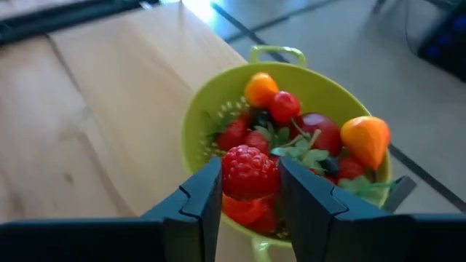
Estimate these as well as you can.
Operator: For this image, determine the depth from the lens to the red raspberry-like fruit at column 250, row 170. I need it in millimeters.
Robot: It's about 101 mm away.
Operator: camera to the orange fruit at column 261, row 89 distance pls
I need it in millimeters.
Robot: The orange fruit at column 261, row 89 sits about 202 mm away.
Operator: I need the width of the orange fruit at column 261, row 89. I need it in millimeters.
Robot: roughly 24 mm
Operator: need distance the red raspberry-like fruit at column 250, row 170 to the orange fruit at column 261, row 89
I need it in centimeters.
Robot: I get 11 cm.
